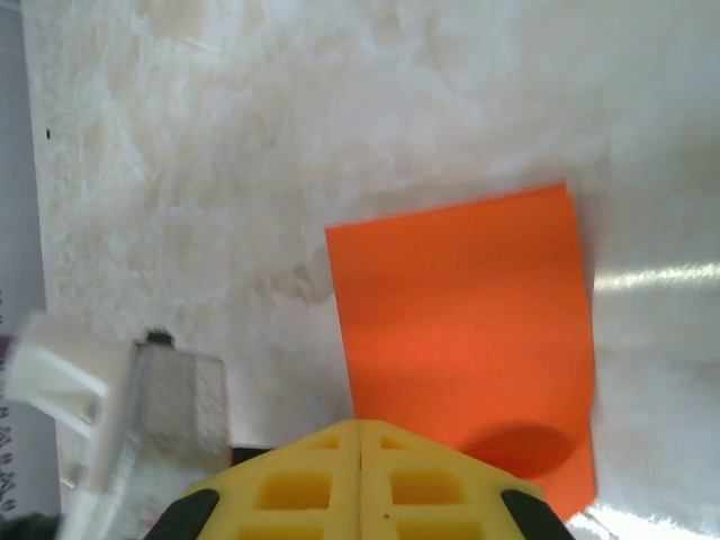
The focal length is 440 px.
Depth-wise, the point at <279, 30> or the point at <186, 280>: which comes first?
Answer:
point at <279, 30>
What's the range from the camera to the point at <677, 177>? Give it in millimetres. Roughly is fine.
Answer:
116
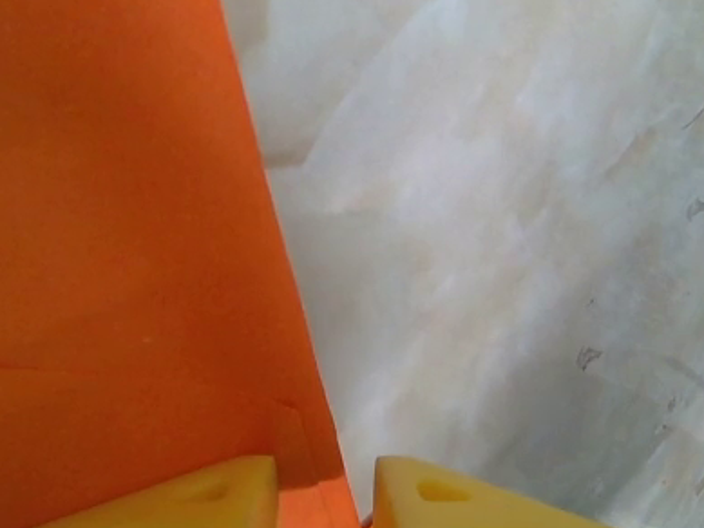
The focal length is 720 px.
Depth-wise, the point at <599, 313> or the point at <172, 364>: which comes first?
Answer:
point at <172, 364>
What's the range from the camera to the point at <417, 279>? Give it in millimetres. Roughly is fine.
Answer:
104
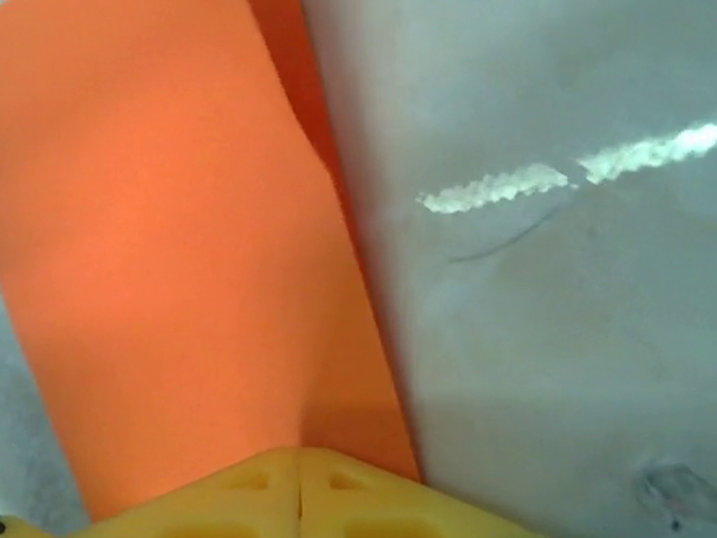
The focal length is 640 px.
Depth-wise, the point at <210, 428> or the point at <534, 199>: which comes first?
Answer:
point at <534, 199>
What's the range from the camera to the point at <303, 460>? Give it in millimetres. Roughly is fine.
Answer:
85
